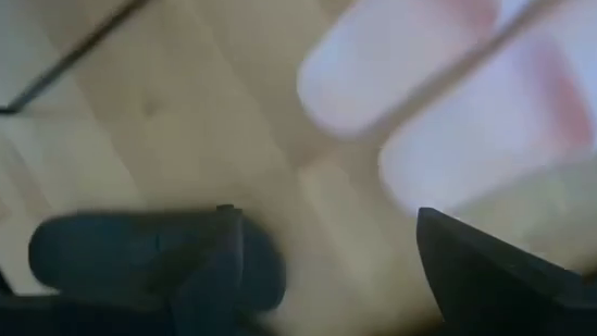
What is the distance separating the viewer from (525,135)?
0.260m

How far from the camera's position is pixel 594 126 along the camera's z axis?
23.4 cm

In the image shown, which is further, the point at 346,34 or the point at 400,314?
the point at 400,314

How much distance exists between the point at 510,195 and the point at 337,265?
15.9cm

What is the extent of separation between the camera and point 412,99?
0.268 metres

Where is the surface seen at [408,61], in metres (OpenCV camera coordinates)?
(0.083, -0.081, 0.266)

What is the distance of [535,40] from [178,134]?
0.292 metres

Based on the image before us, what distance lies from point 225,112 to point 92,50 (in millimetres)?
143

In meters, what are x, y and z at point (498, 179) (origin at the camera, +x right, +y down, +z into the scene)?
(0.154, 0.009, 0.267)

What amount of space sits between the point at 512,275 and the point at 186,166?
0.304 meters

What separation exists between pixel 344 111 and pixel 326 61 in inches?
1.64

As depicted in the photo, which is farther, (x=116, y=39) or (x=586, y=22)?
(x=116, y=39)

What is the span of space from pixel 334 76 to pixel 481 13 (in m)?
0.111

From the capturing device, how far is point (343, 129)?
275 mm

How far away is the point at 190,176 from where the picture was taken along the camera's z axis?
0.331m

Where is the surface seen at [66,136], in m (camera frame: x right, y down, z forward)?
(-0.228, -0.031, 0.346)

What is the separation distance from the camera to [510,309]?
0.065 m

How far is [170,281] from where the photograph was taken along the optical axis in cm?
6.3

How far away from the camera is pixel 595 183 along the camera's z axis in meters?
0.278

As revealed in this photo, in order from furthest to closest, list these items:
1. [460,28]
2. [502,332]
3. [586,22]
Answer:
[460,28]
[586,22]
[502,332]

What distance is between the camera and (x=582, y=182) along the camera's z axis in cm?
28.0

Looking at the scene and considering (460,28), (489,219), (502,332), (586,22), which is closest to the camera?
(502,332)

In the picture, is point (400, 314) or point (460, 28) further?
point (400, 314)
